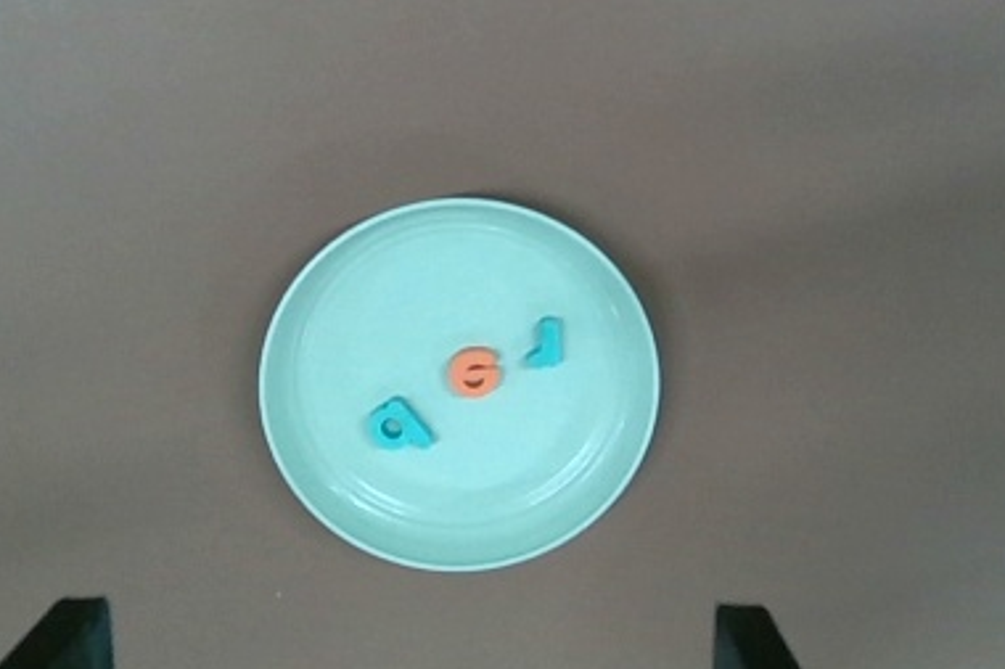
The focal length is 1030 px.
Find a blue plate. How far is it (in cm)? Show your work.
Location: (458, 358)
Edge pixels: (260, 384), (657, 384)
Apparent span = 657 - 260 = 397 px
Physical span: about 19.8 cm
Distance from the camera = focal length * physical span / apparent span = 1030 * 19.8 / 397 = 51.4 cm
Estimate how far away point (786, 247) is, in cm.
52.1
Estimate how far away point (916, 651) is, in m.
0.59
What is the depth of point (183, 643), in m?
0.57
